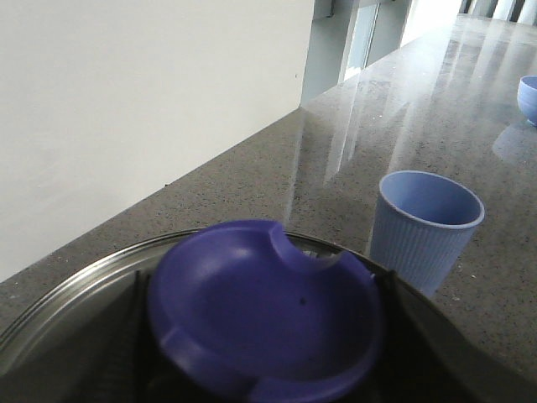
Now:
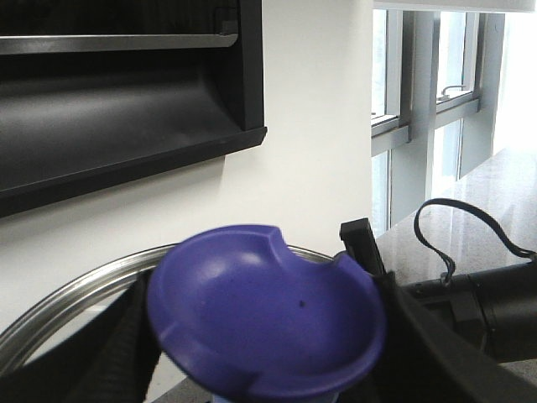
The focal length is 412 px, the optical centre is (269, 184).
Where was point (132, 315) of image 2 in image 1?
on the gripper
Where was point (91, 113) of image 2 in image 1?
out of view
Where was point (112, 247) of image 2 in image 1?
out of view
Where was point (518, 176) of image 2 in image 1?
[441, 57]
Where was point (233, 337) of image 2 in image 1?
moved
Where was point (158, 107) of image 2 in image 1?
out of view
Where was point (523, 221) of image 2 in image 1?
[453, 96]
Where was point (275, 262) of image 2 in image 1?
moved
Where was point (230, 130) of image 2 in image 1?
out of view
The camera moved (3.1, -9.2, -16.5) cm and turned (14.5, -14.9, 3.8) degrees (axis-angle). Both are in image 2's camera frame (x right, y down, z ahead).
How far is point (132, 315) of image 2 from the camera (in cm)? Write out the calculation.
Match in image 1: it moves with the camera, so can't triangulate
Depth ≈ 8.5 cm
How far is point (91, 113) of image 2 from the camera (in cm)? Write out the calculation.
Match in image 1: out of view, so can't triangulate
Depth ≈ 38.2 cm
